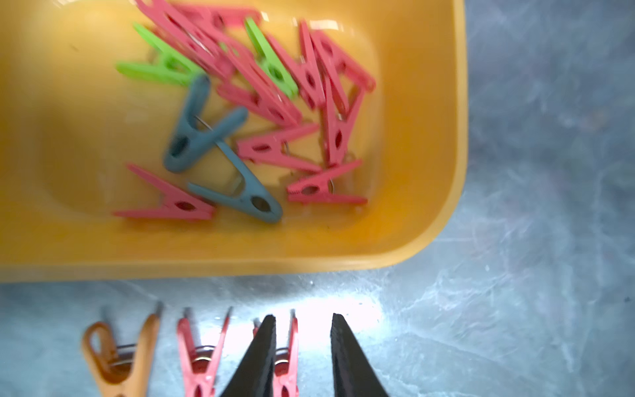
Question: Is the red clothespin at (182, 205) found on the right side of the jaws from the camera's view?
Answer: no

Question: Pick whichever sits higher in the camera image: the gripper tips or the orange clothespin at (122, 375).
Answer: In the camera image, the gripper tips appear higher than the orange clothespin at (122, 375).

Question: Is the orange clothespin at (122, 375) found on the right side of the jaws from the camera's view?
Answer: no

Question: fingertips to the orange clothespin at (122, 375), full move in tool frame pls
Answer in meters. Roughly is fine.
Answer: The gripper should go 0.11 m left, 0.05 m down and 0.01 m forward.

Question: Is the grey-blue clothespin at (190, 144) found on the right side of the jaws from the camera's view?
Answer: no

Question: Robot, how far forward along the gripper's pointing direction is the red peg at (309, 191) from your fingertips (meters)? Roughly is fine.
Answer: About 0.07 m along the axis.

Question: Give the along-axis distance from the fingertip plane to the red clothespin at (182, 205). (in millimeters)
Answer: Around 56 mm to go.

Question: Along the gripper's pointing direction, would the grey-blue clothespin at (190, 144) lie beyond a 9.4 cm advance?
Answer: no

